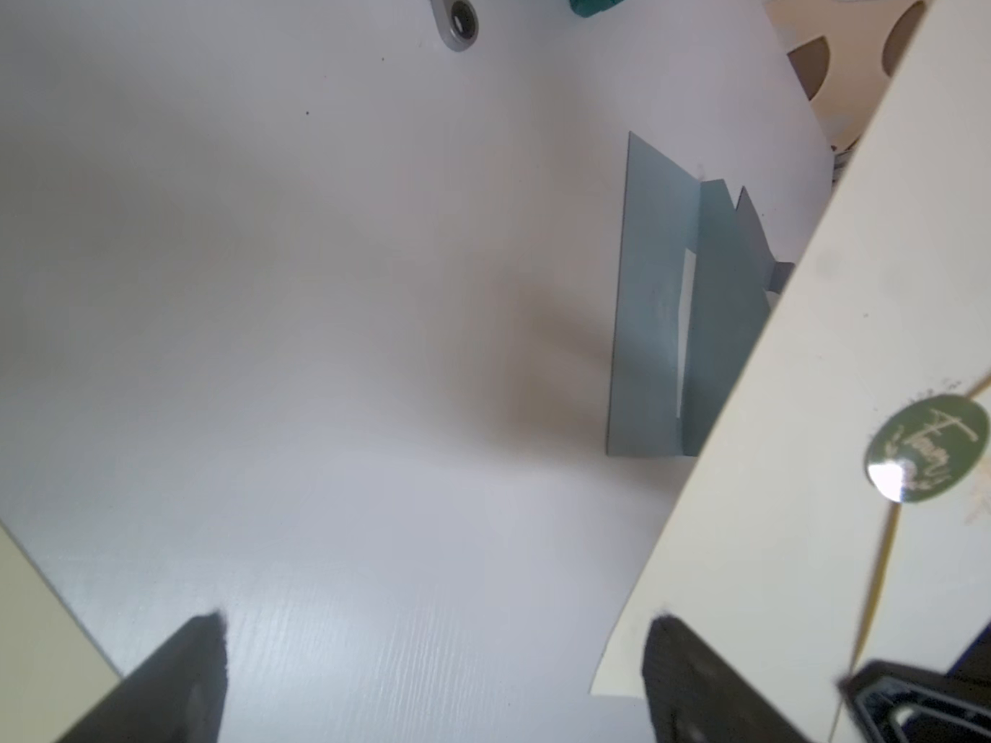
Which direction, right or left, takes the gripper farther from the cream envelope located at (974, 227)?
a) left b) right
a) left
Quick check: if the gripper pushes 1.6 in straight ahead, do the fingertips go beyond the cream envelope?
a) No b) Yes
a) No
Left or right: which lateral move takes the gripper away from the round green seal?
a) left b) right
a) left
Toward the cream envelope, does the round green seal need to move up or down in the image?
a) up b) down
a) up
